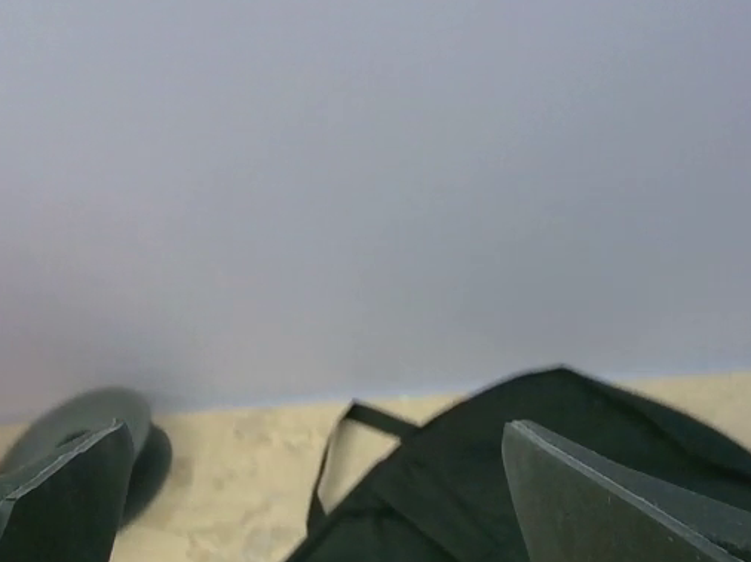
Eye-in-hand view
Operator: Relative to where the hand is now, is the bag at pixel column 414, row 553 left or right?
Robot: right
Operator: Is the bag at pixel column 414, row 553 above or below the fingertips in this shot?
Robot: below
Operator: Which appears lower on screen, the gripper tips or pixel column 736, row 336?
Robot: the gripper tips
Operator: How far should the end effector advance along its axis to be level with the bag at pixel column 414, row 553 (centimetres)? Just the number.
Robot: 13.0
